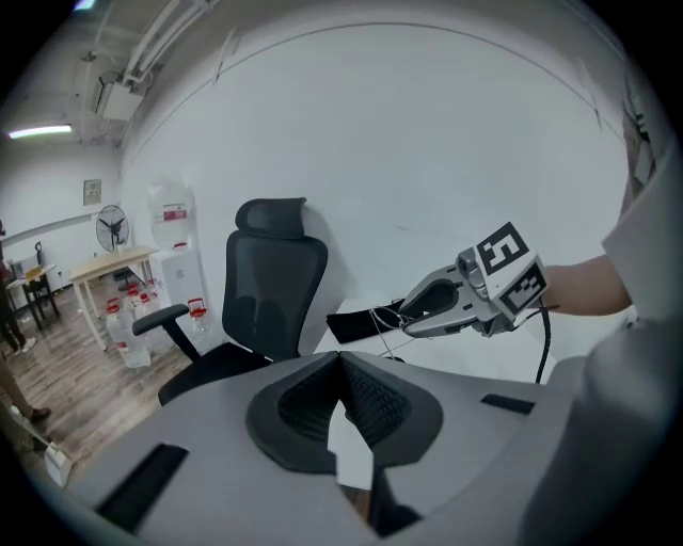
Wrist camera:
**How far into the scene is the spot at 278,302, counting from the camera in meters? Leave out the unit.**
0.624

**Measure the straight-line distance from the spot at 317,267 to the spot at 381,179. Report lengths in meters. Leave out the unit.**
0.400

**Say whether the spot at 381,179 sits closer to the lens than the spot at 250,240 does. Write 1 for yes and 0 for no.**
1

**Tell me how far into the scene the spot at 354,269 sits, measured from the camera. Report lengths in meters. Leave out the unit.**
0.667

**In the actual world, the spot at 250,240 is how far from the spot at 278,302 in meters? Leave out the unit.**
0.301

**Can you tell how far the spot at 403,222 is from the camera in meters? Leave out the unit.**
0.560

